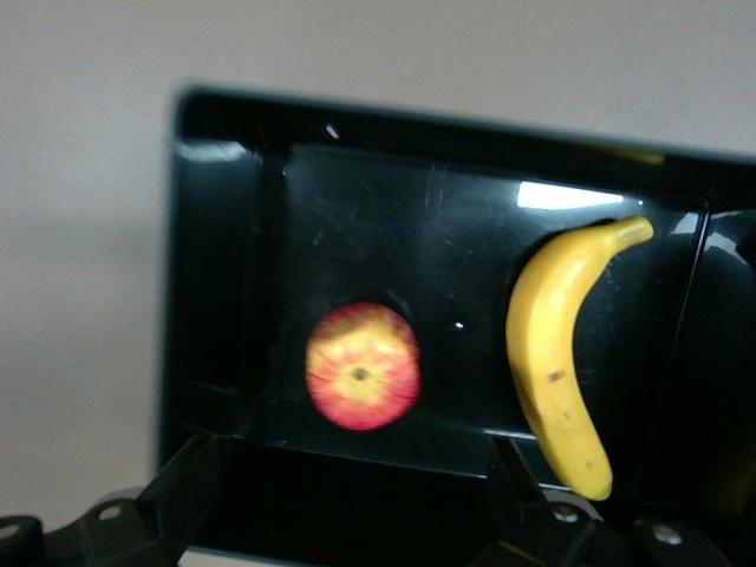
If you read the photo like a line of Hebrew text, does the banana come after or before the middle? before
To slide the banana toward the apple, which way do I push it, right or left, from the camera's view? left
